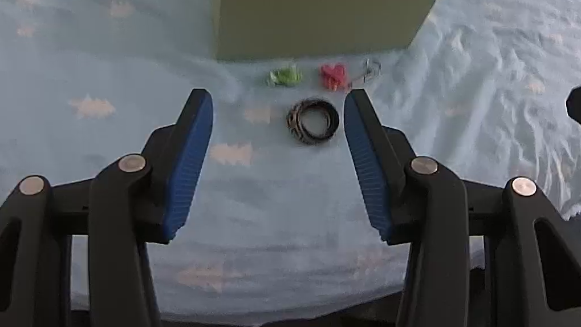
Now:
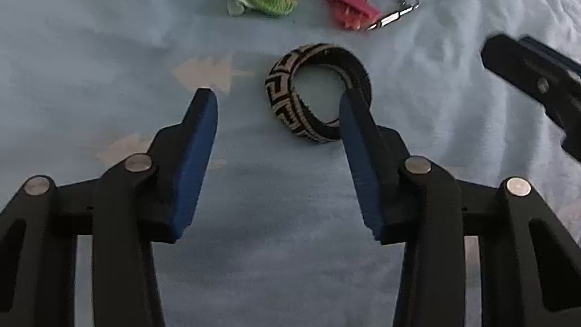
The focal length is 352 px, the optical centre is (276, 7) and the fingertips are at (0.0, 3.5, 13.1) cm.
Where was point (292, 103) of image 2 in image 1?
[298, 128]
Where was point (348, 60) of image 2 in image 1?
[328, 106]
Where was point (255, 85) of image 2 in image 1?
[281, 120]
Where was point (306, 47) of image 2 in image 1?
[306, 100]
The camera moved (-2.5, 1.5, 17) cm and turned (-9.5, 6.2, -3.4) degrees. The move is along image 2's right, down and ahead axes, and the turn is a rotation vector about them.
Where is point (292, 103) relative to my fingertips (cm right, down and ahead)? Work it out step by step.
In image 1: (298, 128)
Lens distortion: too large to triangulate
Estimated depth ~ 14.1 cm
Right of the camera = (x - centre x) * depth / focal length = (292 - 276) * 14.1 / 352 = 0.6 cm
Down from the camera = (y - centre y) * depth / focal length = (103 - 7) * 14.1 / 352 = 3.8 cm
From the fingertips = (right, down, depth) - fingertips = (0.6, 3.8, 14.1) - (0.0, 3.5, 13.1) = (0.6, 0.3, 1.0) cm
Would closing now pinch that exact spot? maybe
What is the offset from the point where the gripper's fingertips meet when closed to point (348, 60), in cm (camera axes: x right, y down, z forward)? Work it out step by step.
In image 1: (328, 106)
Lens distortion: small
With the camera's turn undone = (328, 106) rotated by (9.5, -6.2, 3.4) degrees = (284, 46)
Disparity in x = 284 - 348 = -64 px
Pixels from centre = 284 - 276 = 8 px
Depth = (focal length * move right - pixels from centre * move ahead) / disparity = (352 * (-2.5) - 8 * 17) / (-64) = (-880 - 136) / (-64) = -1016 / (-64) = 15.9 cm
Right of the camera = (x - centre x) * depth / focal length = (348 - 276) * 15.9 / 352 = 3.3 cm
Down from the camera = (y - centre y) * depth / focal length = (60 - 7) * 15.9 / 352 = 2.4 cm
From the fingertips = (right, down, depth) - fingertips = (3.3, 2.4, 15.9) - (0.0, 3.5, 13.1) = (3.3, -1.1, 2.8) cm
Would closing now pinch that exact spot? no
